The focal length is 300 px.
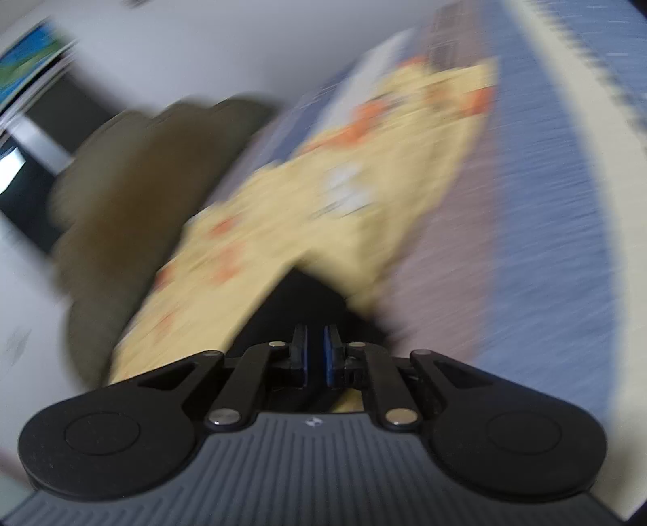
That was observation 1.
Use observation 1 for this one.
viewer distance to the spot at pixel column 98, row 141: 1186 millimeters
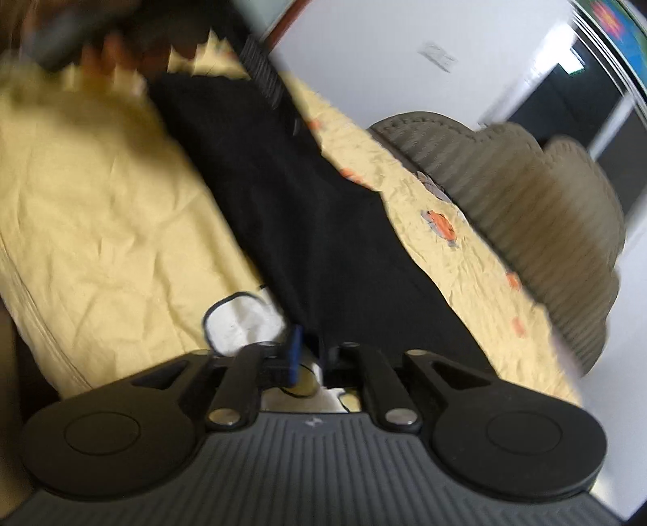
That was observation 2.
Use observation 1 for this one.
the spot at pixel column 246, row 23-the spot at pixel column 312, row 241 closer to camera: the spot at pixel column 312, row 241
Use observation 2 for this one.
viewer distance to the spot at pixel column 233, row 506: 33 millimeters
